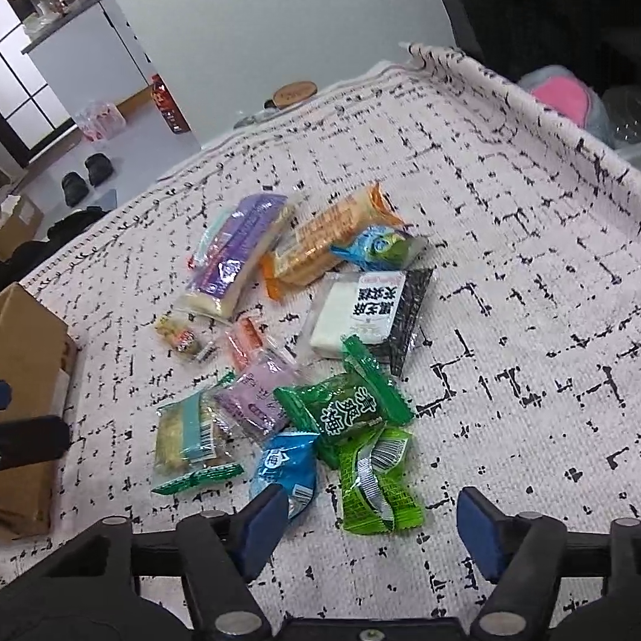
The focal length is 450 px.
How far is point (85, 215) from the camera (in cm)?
102.4
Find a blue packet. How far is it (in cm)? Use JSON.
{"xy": [282, 463], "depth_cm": 22.0}
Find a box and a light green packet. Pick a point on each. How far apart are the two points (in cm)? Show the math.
Box: at (21, 374), depth ≈ 28.5 cm
Light green packet: at (378, 481), depth ≈ 20.5 cm
Offset in the image plane ≈ 29.2 cm
Depth offset = 28.5 − 20.5 = 8.0 cm
Straight-line distance = √(offset in the image plane² + depth offset²) = √(29.2² + 8.0²) = 30.3 cm
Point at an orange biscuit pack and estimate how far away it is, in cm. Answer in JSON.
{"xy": [328, 236], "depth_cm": 28.8}
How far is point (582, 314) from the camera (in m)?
0.233
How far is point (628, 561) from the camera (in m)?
0.067
